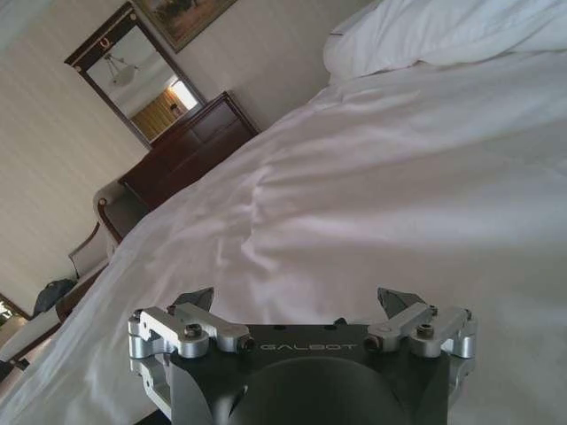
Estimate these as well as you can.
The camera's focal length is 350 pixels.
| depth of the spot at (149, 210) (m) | 2.99 |
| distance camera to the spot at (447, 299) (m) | 0.20 |
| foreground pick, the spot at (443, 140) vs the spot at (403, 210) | spot at (403, 210) |
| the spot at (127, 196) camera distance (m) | 2.96 |
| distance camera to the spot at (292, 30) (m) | 2.96 |
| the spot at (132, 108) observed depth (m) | 3.08 |
